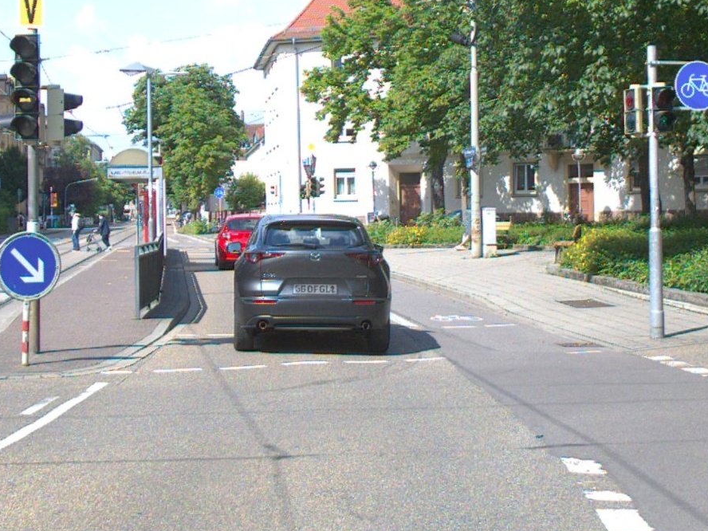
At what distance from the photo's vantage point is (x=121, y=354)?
551 inches

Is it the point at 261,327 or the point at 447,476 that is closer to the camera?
the point at 447,476

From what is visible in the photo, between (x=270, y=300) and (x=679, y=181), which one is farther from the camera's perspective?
(x=679, y=181)

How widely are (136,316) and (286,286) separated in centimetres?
482

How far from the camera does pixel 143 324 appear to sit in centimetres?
1736

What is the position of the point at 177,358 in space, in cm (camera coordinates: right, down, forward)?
(-191, 95, 1388)

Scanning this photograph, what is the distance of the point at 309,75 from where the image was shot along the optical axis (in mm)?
62593

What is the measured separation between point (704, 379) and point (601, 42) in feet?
38.5

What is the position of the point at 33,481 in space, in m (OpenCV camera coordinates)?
(-1.83, 1.18, 7.36)

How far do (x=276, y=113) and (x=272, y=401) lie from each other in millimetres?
61437

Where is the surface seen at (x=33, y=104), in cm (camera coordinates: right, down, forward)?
(-340, -163, 1348)

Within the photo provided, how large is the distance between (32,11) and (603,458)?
833 cm

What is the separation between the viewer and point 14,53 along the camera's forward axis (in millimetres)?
13389

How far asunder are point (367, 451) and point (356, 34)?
53.1 meters

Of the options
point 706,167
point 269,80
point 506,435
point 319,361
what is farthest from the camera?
point 269,80

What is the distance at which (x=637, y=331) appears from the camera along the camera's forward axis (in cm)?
1692

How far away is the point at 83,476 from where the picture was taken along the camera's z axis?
7.63m

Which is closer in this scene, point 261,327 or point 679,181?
point 261,327

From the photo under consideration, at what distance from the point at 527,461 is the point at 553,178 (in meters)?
57.0

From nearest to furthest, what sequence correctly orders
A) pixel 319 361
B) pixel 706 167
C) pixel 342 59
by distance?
pixel 319 361 < pixel 706 167 < pixel 342 59

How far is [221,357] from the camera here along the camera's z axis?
1390cm

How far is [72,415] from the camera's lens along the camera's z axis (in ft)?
32.7

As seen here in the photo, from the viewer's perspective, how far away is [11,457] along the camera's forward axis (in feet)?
27.0
